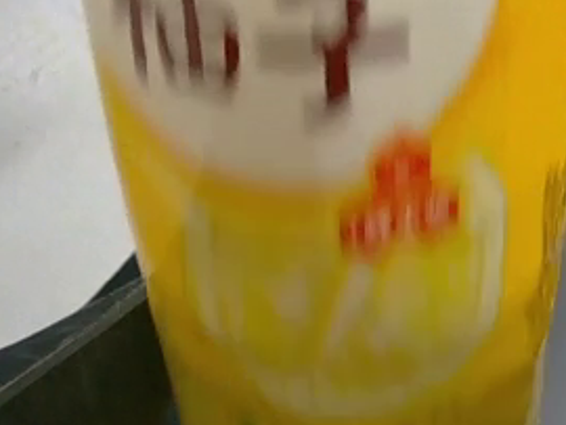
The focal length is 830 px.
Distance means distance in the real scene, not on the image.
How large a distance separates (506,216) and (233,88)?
0.04 m

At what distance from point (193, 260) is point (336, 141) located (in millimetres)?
25

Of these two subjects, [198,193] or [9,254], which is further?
[9,254]

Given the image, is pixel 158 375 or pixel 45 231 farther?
pixel 45 231

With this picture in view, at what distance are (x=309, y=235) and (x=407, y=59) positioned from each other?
2.3cm

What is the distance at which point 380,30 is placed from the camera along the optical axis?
84 mm

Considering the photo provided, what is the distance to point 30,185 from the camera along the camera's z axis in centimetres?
30.4

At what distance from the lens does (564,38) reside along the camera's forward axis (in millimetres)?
89

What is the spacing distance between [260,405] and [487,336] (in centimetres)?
3.2

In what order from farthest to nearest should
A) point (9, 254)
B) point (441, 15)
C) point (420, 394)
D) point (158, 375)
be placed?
1. point (9, 254)
2. point (158, 375)
3. point (420, 394)
4. point (441, 15)

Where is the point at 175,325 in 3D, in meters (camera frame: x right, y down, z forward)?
(-0.014, 0.015, 0.114)

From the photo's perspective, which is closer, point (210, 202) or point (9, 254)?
point (210, 202)

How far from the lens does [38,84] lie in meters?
0.31

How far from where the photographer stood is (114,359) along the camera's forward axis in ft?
0.40

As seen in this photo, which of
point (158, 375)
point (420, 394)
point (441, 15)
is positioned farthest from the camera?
point (158, 375)

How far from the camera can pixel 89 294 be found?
0.32m

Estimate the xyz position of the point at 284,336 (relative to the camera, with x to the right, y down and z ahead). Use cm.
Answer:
(0.0, 1.5, 10.5)

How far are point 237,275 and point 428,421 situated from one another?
35 mm

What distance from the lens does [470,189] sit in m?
0.09

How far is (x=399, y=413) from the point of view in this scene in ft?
0.37

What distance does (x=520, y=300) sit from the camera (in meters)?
0.10

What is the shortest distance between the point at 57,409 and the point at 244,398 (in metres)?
0.02

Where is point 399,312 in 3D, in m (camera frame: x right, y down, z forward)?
(0.014, 0.012, 0.101)
